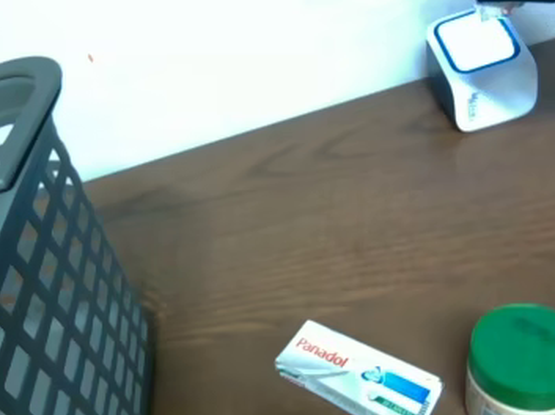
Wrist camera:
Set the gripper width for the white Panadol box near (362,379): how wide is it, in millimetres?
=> 51
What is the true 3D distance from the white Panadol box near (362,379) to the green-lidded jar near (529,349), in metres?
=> 0.118
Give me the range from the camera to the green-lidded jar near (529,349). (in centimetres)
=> 31.0
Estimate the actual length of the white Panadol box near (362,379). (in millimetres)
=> 121
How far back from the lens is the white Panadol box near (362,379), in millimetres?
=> 389
